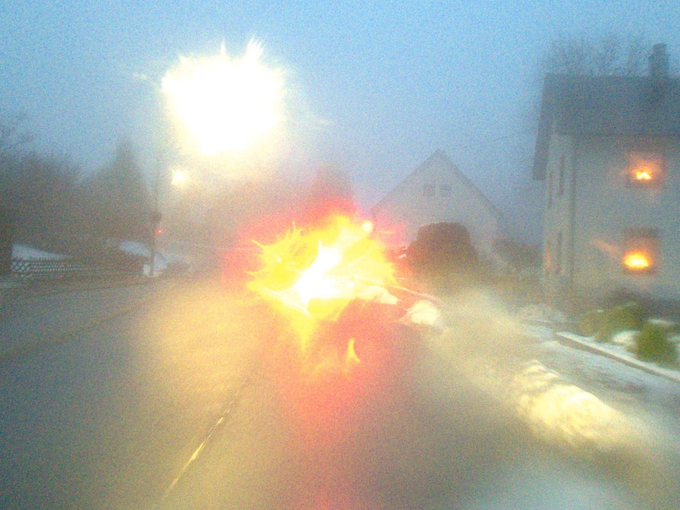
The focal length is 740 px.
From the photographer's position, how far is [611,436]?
223 inches

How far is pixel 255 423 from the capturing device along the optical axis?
7.00 m

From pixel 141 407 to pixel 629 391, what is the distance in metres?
5.37

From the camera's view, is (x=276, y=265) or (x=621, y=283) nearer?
(x=621, y=283)

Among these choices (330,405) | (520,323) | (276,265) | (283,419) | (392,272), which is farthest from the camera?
(276,265)

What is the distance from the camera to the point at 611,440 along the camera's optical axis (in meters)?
5.66

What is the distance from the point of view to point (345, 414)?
24.3 feet

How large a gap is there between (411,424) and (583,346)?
6.36 m

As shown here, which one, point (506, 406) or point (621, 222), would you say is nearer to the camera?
point (506, 406)

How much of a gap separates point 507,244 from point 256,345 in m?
35.1

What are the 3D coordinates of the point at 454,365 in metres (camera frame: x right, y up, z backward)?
(1.65, -1.53, -10.71)

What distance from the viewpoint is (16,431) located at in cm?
658

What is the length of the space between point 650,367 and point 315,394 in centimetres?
475

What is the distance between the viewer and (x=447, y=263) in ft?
77.5

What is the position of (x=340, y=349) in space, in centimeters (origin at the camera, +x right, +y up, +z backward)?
(1, -148, -1222)

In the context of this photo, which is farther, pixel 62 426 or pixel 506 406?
pixel 506 406

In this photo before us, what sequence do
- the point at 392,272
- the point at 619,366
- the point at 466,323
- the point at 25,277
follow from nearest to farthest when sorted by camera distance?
the point at 619,366 < the point at 466,323 < the point at 25,277 < the point at 392,272

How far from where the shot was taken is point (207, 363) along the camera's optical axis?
1035 centimetres

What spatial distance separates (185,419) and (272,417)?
0.80 m

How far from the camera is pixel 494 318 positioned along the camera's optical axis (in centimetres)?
1803

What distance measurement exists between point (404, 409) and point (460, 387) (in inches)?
63.7

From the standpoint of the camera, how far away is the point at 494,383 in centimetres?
883

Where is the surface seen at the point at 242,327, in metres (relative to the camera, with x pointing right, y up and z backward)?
(-1.95, -1.40, -15.10)
